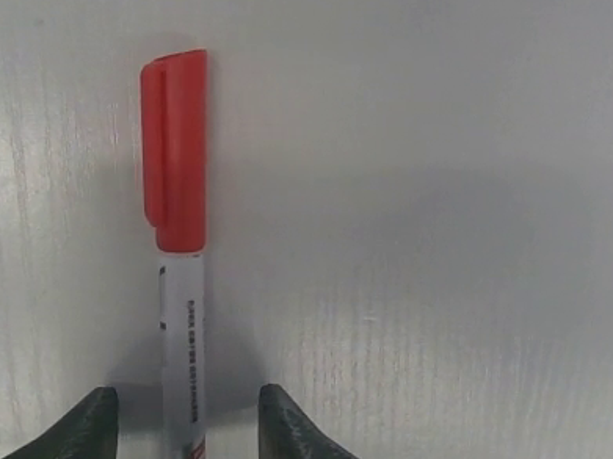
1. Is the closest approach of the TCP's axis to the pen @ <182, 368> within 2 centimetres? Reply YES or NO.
YES
